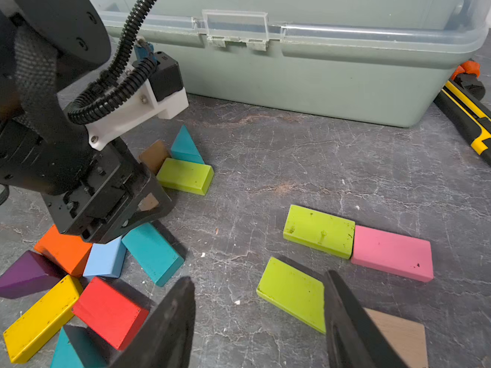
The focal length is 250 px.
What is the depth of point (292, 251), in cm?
23.6
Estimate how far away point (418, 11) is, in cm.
21.9
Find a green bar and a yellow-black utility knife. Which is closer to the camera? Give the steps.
Green bar: at (319, 229), depth ~ 22.9 cm
Yellow-black utility knife: at (478, 123), depth ~ 27.2 cm
Comparison: 22.9 < 27.2
Answer: green bar
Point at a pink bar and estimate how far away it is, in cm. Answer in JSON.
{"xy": [392, 254], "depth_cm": 20.9}
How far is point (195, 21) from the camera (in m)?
0.282
